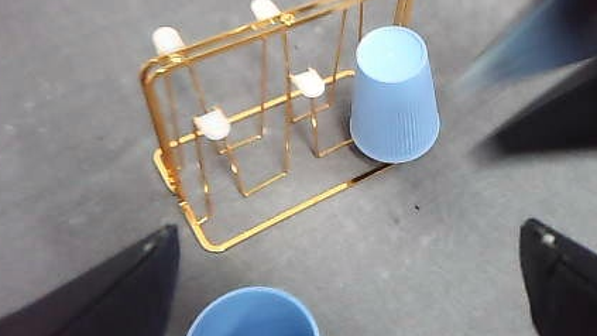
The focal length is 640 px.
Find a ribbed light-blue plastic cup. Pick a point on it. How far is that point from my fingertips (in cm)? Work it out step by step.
Where the fingertips would meet: pixel (350, 243), depth: about 13.3 cm
Ribbed light-blue plastic cup: pixel (394, 120), depth: about 52.7 cm
Ahead = object depth - fingertip depth = 52.7 - 13.3 = 39.4 cm
Right of the fingertips: about 3.6 cm
Down from the fingertips: about -2.1 cm
Straight-line distance = sqrt(ahead^2 + right^2 + down^2) = sqrt(39.4^2 + 3.6^2 + (-2.1)^2) = 39.6 cm
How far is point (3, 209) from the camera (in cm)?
56.7
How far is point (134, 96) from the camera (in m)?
0.658
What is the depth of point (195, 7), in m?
0.747
